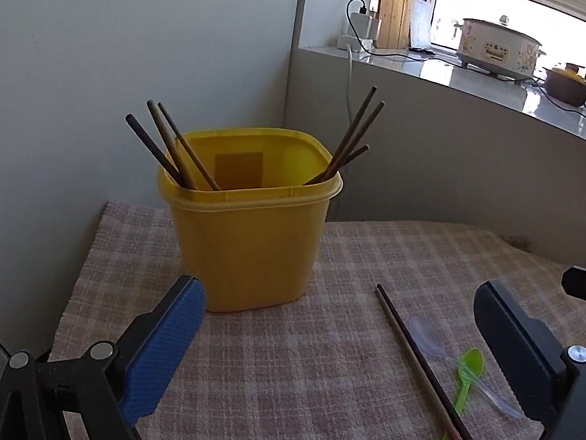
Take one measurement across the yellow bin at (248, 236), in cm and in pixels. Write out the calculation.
Real size: about 17.1 cm
Opposite edges: (241, 129), (268, 305)
Apparent size = sqrt((268 - 241)^2 + (305 - 129)^2) = 178 px
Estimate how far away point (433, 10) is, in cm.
112.0
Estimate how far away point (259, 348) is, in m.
0.27
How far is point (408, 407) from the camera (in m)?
0.23
